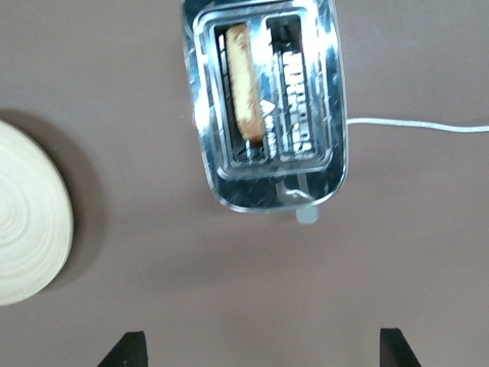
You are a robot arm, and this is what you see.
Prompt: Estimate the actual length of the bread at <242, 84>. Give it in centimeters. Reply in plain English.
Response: Taking its longest dimension, the bread at <242, 84> measures about 11.7cm.

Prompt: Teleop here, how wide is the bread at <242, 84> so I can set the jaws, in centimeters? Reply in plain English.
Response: Edge to edge, the bread at <242, 84> spans 2.6cm.

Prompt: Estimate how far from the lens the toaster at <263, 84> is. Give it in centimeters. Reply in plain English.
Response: Along the camera's viewing axis, the toaster at <263, 84> is 39.9cm out.

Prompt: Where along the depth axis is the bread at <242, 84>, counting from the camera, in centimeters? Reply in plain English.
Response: The bread at <242, 84> appears at a camera distance of 39.9cm.

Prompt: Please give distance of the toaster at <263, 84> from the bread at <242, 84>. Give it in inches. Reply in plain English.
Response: Measured in 3D, the distance from the toaster at <263, 84> to the bread at <242, 84> is 0.9in.

